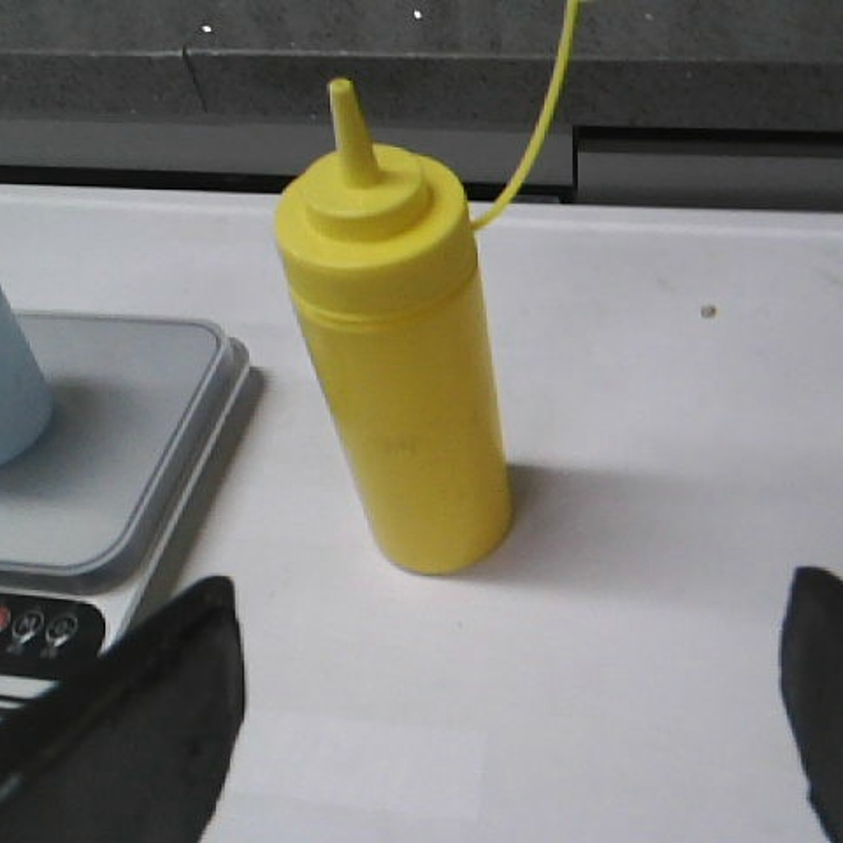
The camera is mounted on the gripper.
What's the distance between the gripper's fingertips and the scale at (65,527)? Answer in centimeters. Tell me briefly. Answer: From the end effector fingertips to the scale at (65,527) it is 30.1 cm.
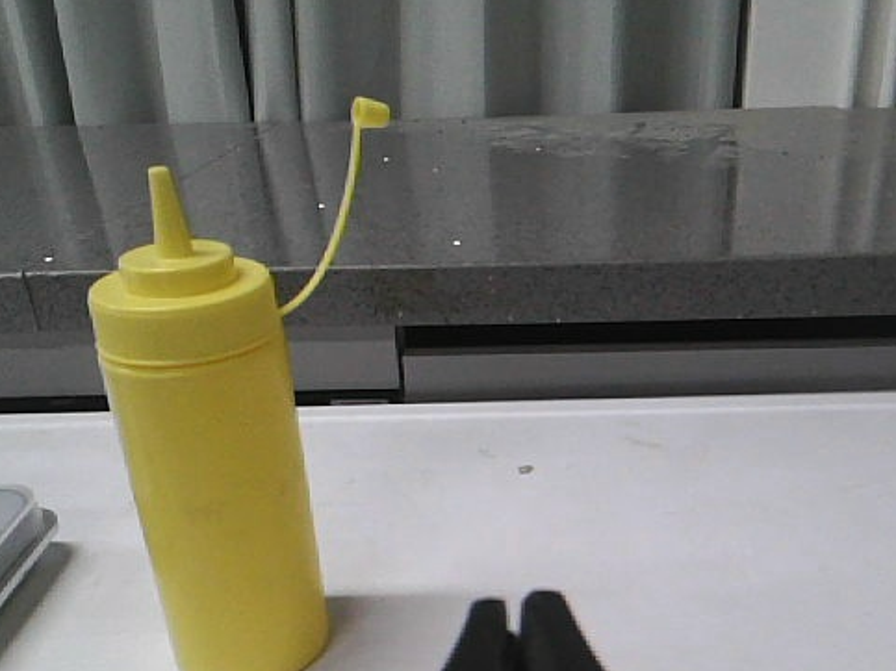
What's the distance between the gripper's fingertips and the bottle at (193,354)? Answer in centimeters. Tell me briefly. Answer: From the end effector fingertips to the bottle at (193,354) it is 22.3 cm.
